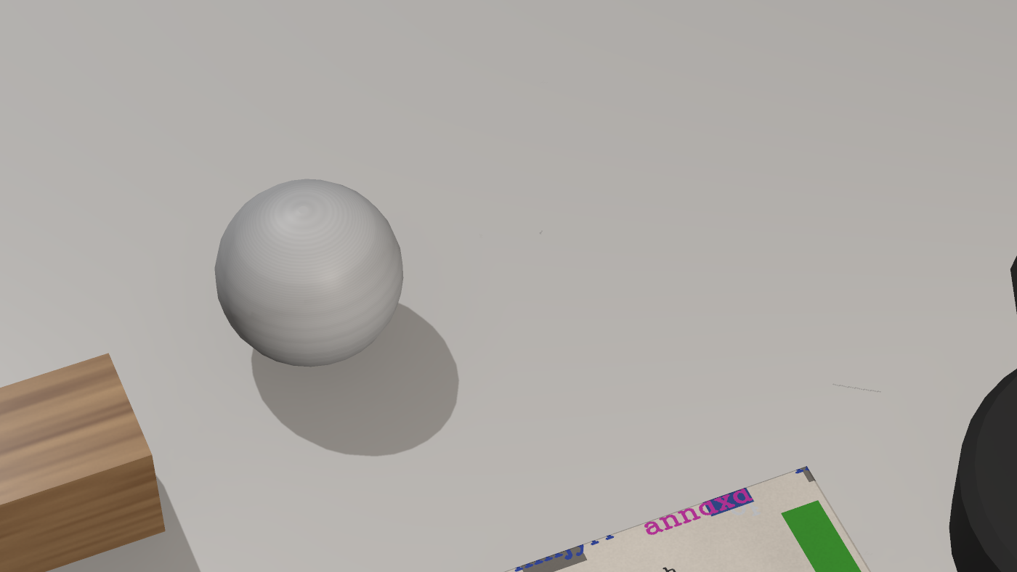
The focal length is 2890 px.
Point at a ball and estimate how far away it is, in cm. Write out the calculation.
Location: (309, 273)
Opposite edges: (268, 188), (349, 357)
Span in pixels = √((349 − 268)² + (357 − 188)²) = 187 px
True span ≈ 5.6 cm
Distance from the camera = focal length × true span ÷ span in pixels = 2890 × 5.6 ÷ 187 = 86.5 cm
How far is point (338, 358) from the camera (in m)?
0.867
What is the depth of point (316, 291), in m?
0.846
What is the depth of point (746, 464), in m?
0.860
